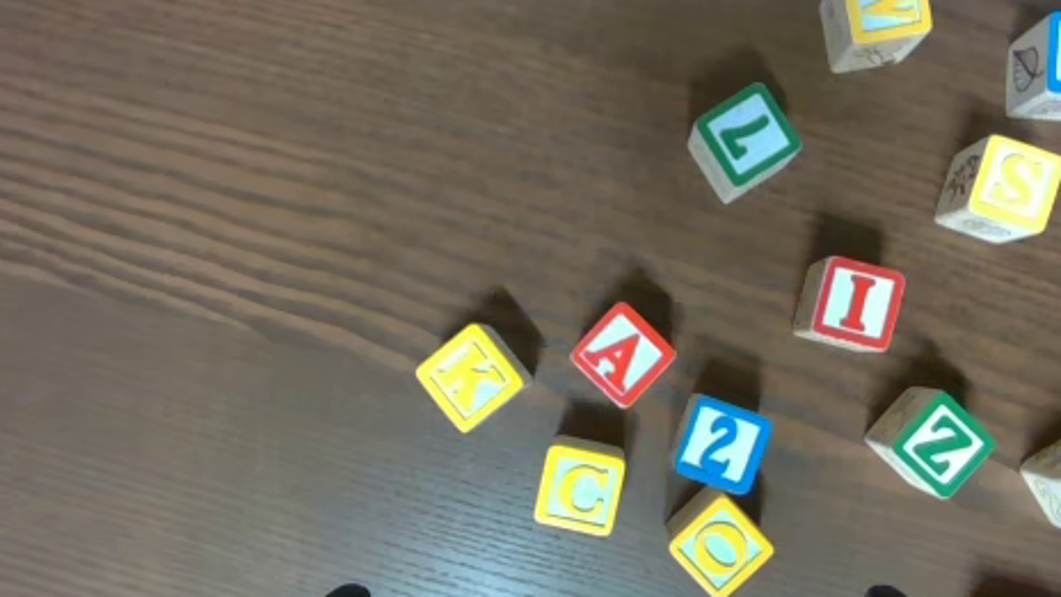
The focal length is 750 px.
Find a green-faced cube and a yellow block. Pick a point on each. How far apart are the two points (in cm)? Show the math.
Green-faced cube: at (744, 145), depth ~ 27.4 cm
Yellow block: at (581, 488), depth ~ 27.7 cm
Offset in the image plane ~ 14.0 cm
Depth offset = 27.7 - 27.4 = 0.3 cm
Straight-line distance = sqrt(offset in the image plane**2 + depth offset**2) = sqrt(14.0**2 + 0.3**2) = 14.0 cm
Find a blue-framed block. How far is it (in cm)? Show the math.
Position in the image: (728, 472)
Edges: (679, 432), (762, 459)
Apparent size = sqrt((762 - 679)**2 + (459 - 432)**2) = 87 px
True size ~ 3.2 cm
Depth = focal length * true size / apparent size = 750 * 3.2 / 87 = 27.6 cm
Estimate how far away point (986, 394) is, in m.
0.305
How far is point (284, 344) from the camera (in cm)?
30.7
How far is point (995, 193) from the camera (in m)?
0.273
